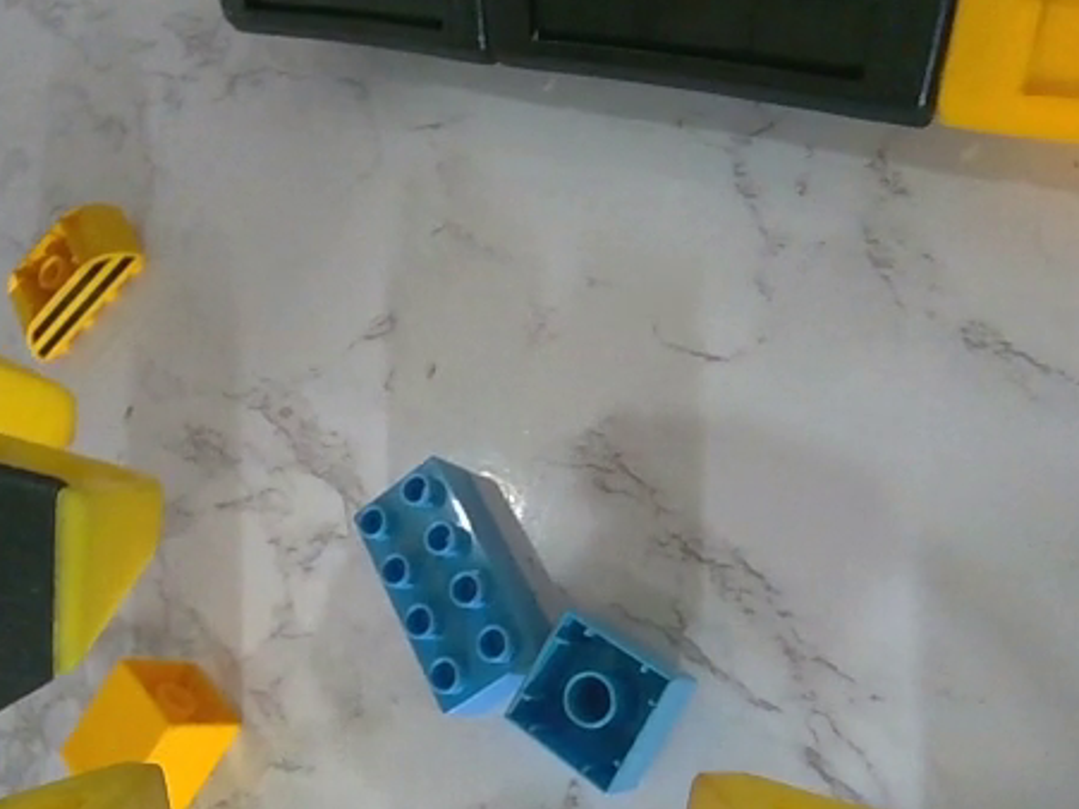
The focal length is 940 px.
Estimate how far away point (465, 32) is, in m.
0.271
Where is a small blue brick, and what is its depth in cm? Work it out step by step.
Position in the image: (596, 702)
Edge pixels: (531, 668), (662, 742)
Size in the image = sqrt((662 - 531)^2 + (742 - 668)^2) = 150 px
Physical size: about 3.5 cm
Depth = focal length * physical size / size in the image = 940 * 3.5 / 150 = 21.9 cm
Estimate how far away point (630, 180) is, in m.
0.272
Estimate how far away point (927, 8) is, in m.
0.192
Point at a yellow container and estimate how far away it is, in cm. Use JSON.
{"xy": [1070, 44], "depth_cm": 18.1}
